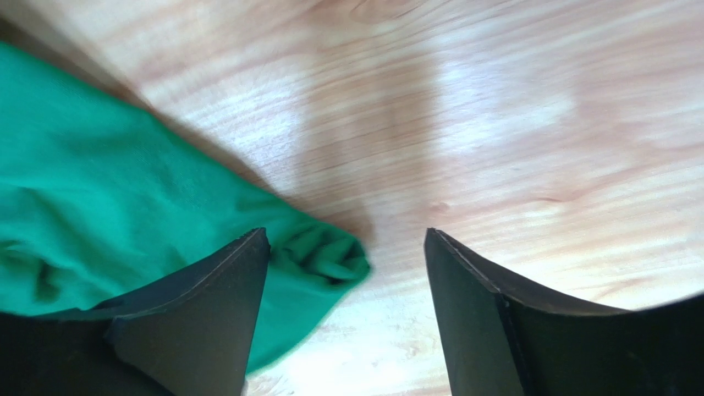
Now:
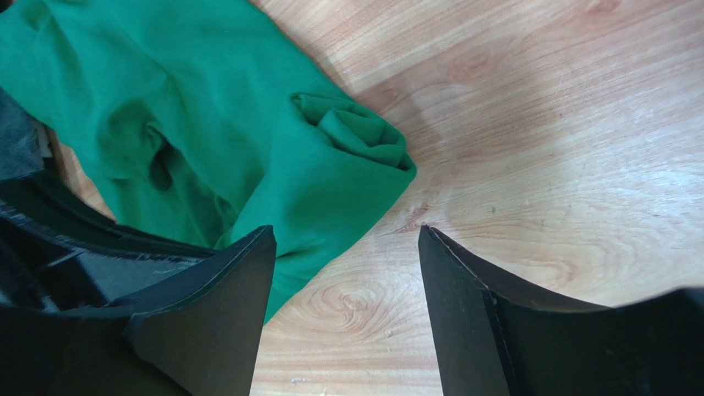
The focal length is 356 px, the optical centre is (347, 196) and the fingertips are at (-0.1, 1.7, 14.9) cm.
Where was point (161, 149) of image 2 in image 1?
[42, 270]
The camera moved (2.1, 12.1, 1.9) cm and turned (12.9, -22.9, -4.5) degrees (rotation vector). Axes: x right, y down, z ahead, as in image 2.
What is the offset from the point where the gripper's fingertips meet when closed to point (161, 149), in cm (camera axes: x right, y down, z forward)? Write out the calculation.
Same point in image 1: (42, 270)
Lens distortion: small
Without the rotation = (42, 270) rotated by (-12.9, 22.9, 4.5) degrees = (217, 318)
Disparity in y = 318 - 149 = 169 px
Pixels from centre = 318 - 196 = 122 px
Depth = (focal length × move down - pixels from centre × move ahead) / disparity = (356 × 12.1 - 122 × 1.9) / 169 = (4307.6 - 231.8) / 169 = 4075.8 / 169 = 24.1 cm
Right of the camera = (x - centre x) × depth / focal length = (161 - 347) × 24.1 / 356 = -12.6 cm
Down from the camera = (y - centre y) × depth / focal length = (149 - 196) × 24.1 / 356 = -3.2 cm
From the fingertips = (right, down, depth) - fingertips = (-12.6, -3.2, 24.1) - (-0.1, 1.7, 14.9) = (-12.5, -4.9, 9.2) cm
Between the fingers? no
